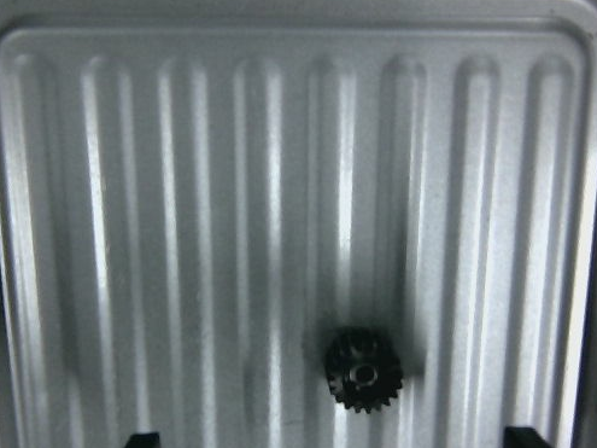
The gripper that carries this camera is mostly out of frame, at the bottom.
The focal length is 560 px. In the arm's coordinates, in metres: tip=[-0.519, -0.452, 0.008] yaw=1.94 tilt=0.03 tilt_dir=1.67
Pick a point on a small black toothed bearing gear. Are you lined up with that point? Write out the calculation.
Small black toothed bearing gear: at (363, 372)
Going straight down, the gripper lands at: (324, 426)
Offset right in the picture ≈ 0.010 m
Offset up in the picture ≈ 0.021 m
Picture right, in the arm's axes = (cos(yaw), sin(yaw)) = (cos(1.94), sin(1.94)) = (-0.361, 0.933)
Picture up, in the arm's axes = (-sin(yaw), cos(yaw)) = (-0.933, -0.361)
Move = offset right × picture right + offset up × picture up = 0.010 × (-0.361, 0.933) + 0.021 × (-0.933, -0.361) = (-0.023, 0.002) m
Target = tip + move = (-0.519, -0.452) + (-0.023, 0.002) = (-0.542, -0.450) m
Distance to move = √((-0.023)² + 0.002²) = 0.023 m
Lined up (within 0.02 m)? 0.023 ≥ 0.02, so no
